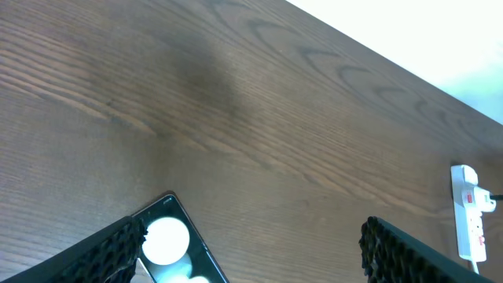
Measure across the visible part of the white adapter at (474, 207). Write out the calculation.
Physical size ≈ 20.0 cm
Endpoints: (471, 168), (480, 261)
Apparent size = sqrt((480 - 471)^2 + (261 - 168)^2) = 93 px
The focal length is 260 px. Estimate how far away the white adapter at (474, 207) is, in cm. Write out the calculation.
Depth = focal length * physical size / apparent size = 260 * 20.0 / 93 = 55.9 cm
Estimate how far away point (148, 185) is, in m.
0.328
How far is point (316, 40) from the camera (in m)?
0.526
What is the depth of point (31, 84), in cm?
30.3
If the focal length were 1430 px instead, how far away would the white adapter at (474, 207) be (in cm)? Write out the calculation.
Depth = focal length * physical size / apparent size = 1430 * 20.0 / 93 = 307.5 cm
